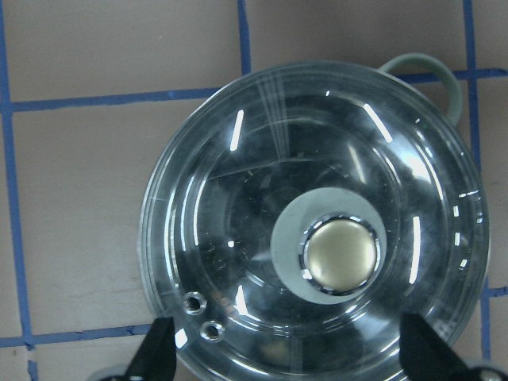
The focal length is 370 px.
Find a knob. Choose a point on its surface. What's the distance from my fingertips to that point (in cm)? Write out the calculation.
Where the fingertips would meet: at (284, 323), depth ≈ 16.0 cm
Knob: at (341, 255), depth ≈ 19.2 cm
Forward = object depth − fingertip depth = 19.2 − 16.0 = 3.2 cm
Right of the fingertips ≈ 3.2 cm
Down from the fingertips ≈ -2.4 cm
Total distance = √(forward² + right² + down²) = √(3.2² + 3.2² + (-2.4)²) = 5.1 cm
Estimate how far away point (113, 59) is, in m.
0.368
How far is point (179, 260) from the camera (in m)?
0.268
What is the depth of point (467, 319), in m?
0.263
